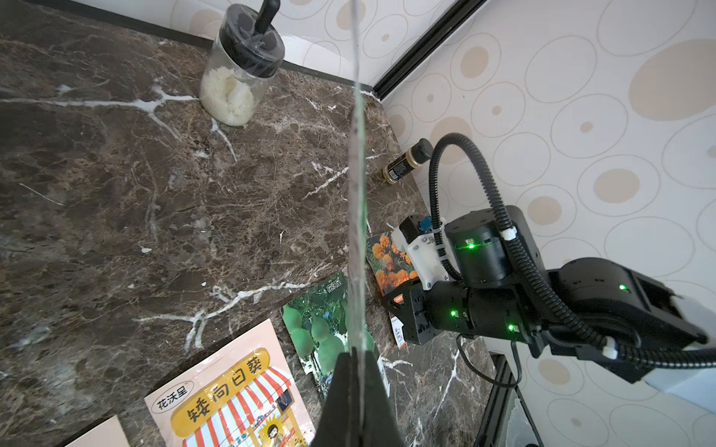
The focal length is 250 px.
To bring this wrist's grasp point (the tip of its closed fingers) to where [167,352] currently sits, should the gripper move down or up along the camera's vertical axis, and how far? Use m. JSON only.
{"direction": "down", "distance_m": 0.054}

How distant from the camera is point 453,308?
285 millimetres

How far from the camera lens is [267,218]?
32.2 cm

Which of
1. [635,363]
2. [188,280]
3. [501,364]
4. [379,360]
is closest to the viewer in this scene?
[635,363]

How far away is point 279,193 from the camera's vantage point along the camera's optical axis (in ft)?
1.133

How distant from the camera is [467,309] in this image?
273mm

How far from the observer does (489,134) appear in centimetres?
56.3

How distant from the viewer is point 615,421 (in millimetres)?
521

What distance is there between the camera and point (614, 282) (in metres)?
0.201

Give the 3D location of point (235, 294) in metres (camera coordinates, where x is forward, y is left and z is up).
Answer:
(0.267, 0.126, -0.071)

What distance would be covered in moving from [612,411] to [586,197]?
42.8 cm

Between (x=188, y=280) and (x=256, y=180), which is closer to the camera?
(x=188, y=280)

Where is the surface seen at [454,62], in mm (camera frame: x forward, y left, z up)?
(579, -231, 350)

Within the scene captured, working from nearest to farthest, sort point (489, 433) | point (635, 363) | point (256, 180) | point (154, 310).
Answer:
1. point (635, 363)
2. point (154, 310)
3. point (256, 180)
4. point (489, 433)

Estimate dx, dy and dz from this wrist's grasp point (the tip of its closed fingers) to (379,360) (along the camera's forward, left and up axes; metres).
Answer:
(0.268, -0.036, -0.135)

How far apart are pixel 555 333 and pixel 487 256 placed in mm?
77

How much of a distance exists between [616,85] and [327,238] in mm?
550

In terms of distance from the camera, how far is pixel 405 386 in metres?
0.383

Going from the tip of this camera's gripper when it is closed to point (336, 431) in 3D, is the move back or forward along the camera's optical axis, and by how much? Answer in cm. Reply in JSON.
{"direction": "back", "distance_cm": 3.5}

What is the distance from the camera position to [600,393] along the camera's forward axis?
52.8cm

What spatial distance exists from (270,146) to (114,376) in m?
0.280

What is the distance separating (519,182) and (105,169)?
668 millimetres

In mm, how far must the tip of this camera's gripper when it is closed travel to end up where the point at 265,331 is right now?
205

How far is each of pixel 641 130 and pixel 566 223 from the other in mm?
179

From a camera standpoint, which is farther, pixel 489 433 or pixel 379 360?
pixel 489 433

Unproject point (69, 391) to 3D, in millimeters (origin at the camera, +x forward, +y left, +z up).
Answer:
(174, 199, -110)

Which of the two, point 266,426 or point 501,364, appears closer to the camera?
point 266,426
